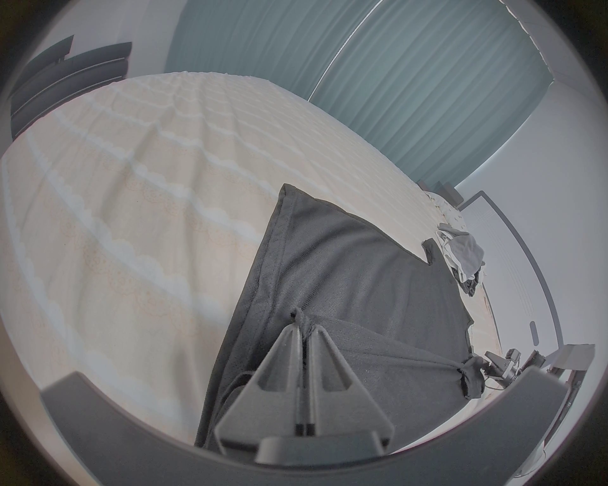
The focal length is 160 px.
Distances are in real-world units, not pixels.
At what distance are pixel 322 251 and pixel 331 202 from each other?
0.366 feet

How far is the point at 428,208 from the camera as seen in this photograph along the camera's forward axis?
2.762 ft

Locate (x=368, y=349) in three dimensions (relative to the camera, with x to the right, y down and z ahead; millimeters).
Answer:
(63, 102, 136)

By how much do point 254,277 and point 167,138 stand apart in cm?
22.2

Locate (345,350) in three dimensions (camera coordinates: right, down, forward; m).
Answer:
(0.037, 0.095, 0.126)

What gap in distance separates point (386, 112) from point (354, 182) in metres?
1.345

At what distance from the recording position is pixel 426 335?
193 mm

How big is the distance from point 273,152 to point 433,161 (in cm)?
183.1

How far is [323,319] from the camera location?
0.433 feet

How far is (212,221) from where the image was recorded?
14.0 centimetres

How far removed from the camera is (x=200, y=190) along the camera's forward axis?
0.485 feet

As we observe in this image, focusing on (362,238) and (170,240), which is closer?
(170,240)

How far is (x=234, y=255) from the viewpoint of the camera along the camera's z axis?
13.5 centimetres

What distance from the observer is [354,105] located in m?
1.093

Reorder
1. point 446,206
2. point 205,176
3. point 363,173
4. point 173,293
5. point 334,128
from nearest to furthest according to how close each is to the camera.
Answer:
point 173,293 < point 205,176 < point 363,173 < point 334,128 < point 446,206

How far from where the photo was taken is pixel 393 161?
1.377 meters

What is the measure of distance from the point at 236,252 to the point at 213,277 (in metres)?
0.030

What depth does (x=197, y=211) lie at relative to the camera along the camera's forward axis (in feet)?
0.443

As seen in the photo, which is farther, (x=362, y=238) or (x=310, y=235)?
(x=362, y=238)

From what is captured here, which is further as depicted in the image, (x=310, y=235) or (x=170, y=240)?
(x=310, y=235)

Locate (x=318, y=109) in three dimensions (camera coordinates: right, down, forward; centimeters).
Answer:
(9.3, -81.0, 82.7)

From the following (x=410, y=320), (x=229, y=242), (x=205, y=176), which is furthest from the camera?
(x=410, y=320)

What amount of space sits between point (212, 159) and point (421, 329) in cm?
37.3
